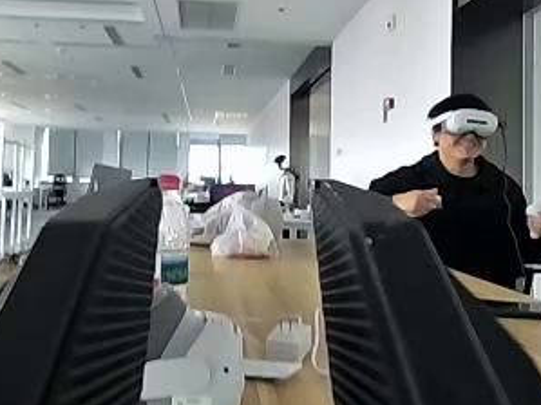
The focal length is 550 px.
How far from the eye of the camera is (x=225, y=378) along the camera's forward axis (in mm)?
456

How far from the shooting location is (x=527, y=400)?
0.057 metres

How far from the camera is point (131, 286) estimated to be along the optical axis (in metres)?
0.075

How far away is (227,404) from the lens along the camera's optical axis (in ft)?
1.500

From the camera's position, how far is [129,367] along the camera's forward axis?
74 millimetres

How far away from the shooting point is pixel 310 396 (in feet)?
1.862

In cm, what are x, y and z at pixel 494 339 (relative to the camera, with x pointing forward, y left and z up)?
(6.2, -2.4, -1.5)

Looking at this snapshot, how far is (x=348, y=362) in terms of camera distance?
70mm

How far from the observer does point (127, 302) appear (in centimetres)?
7.3

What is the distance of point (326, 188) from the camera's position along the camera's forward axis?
90mm
